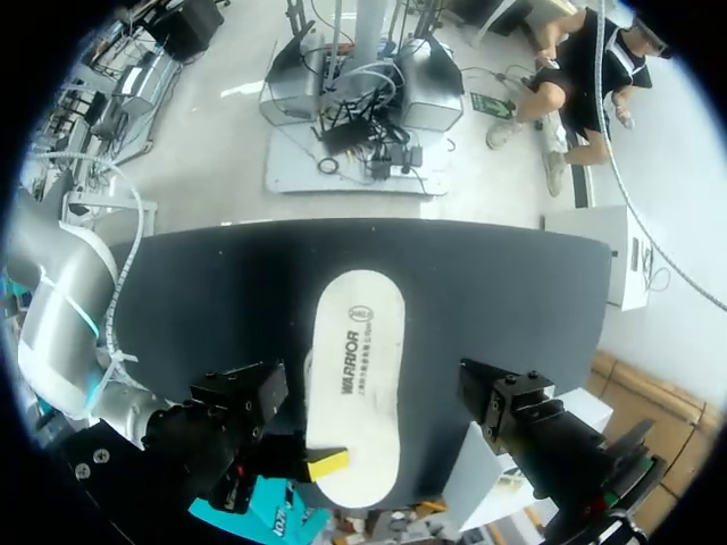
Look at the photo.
<question>Measure the straight-line distance from the surface at column 384, row 410 to the surface at column 473, row 475. (Unit: centimeters)</question>
<answer>Around 36.2 cm, point to point.</answer>
<question>Distance of the surface at column 473, row 475 from the lens? (Unit: centimeters)</question>
<answer>About 31.9 cm from the camera.</answer>
<question>How far is the surface at column 361, row 312 away from the surface at column 247, row 175? (Unit: centimeters)</question>
<answer>I get 109.3 cm.</answer>
<question>Tell which is farther away: the surface at column 384, row 410 or the surface at column 247, row 175.</question>
<answer>The surface at column 247, row 175 sits farther back.</answer>
<question>Depth to the surface at column 259, row 402, please. (Unit: centimeters)</question>
<answer>Roughly 7.1 cm.</answer>
<question>need distance the surface at column 259, row 402 to the surface at column 477, row 340
(Unit: centimeters)</question>
<answer>Estimated: 35.7 cm.</answer>
<question>From this vantage point, how far off is the surface at column 361, row 312? (Unit: centimeters)</question>
<answer>Close to 17.0 cm.</answer>
<question>Along the viewing direction, how far away is the surface at column 404, row 343? (Unit: centimeters)</question>
<answer>Roughly 34.2 cm from the viewpoint.</answer>
